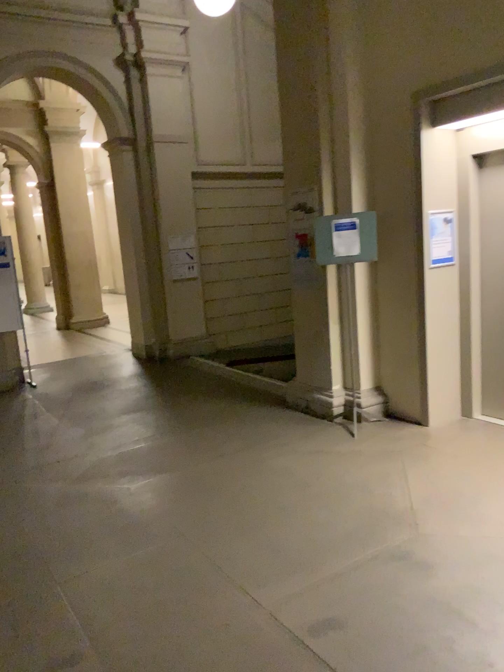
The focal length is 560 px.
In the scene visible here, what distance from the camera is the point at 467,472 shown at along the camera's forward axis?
3.72m

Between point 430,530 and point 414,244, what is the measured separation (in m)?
2.34

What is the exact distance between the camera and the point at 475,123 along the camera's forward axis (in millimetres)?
4316

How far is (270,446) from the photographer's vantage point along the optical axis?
452 centimetres

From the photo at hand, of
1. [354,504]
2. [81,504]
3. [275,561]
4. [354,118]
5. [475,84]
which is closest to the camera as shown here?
[275,561]

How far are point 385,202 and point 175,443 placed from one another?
2.72m

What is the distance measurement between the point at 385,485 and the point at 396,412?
142 cm

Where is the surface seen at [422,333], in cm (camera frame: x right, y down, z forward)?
(142, 4, 460)

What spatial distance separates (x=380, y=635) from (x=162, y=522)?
152 centimetres

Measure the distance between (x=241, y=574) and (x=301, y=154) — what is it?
11.7 ft

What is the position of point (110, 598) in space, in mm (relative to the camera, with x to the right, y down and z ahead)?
(-678, 1302, 2686)

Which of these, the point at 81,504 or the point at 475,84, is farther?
the point at 475,84

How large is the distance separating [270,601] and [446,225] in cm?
327

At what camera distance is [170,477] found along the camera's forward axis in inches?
158

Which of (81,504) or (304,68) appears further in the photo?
(304,68)

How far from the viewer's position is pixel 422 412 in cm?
471

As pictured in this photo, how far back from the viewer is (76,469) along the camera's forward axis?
427 centimetres

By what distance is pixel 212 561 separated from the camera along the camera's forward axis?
2.93 m

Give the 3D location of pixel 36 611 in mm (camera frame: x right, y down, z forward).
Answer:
(-1013, 1338, 2633)

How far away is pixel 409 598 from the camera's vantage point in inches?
99.1

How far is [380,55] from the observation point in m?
4.50

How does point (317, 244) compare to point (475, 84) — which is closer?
point (475, 84)

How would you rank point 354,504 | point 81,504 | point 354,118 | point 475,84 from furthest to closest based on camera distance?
1. point 354,118
2. point 475,84
3. point 81,504
4. point 354,504
